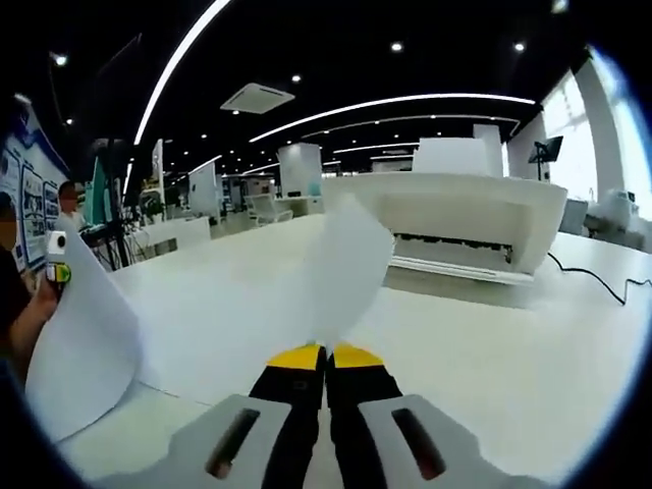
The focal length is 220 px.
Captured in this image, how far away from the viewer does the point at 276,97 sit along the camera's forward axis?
2.69 metres

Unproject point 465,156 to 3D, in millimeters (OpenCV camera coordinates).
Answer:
(384, -251, 459)

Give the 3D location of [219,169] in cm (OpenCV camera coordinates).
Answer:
(-271.8, -201.6, 479.8)

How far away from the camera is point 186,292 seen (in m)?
0.28

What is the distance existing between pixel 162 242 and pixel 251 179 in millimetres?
3882

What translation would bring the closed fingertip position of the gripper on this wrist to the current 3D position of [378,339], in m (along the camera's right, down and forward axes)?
(0.036, 0.027, 0.047)

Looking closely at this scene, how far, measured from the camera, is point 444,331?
0.552 feet

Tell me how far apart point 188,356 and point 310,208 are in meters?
3.60

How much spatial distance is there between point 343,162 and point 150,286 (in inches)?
217.87

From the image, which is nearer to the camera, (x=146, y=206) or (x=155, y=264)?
(x=155, y=264)

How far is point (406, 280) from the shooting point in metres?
0.28

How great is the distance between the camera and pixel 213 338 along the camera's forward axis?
183 mm

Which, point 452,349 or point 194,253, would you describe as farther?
point 194,253

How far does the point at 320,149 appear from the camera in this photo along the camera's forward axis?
536.4 centimetres

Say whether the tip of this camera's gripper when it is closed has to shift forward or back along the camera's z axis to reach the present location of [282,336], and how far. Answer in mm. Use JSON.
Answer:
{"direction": "forward", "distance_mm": 63}

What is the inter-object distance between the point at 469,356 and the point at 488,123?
596.9 centimetres

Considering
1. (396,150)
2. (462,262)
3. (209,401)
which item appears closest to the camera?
(209,401)

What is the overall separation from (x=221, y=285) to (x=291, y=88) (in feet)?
11.36

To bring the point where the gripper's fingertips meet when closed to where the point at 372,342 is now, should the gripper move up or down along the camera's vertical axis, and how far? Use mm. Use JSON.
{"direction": "down", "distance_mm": 28}

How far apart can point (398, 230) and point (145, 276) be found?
1.816 ft

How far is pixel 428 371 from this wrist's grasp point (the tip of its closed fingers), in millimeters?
76

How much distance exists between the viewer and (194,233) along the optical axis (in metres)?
1.77

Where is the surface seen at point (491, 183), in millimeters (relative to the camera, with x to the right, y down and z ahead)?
(213, -82, 205)

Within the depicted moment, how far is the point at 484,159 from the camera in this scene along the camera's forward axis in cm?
42.7

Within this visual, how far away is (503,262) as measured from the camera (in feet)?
0.88

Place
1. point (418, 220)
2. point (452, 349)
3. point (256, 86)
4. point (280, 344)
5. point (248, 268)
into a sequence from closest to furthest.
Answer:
point (452, 349)
point (280, 344)
point (418, 220)
point (248, 268)
point (256, 86)

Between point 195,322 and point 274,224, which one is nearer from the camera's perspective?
point 195,322
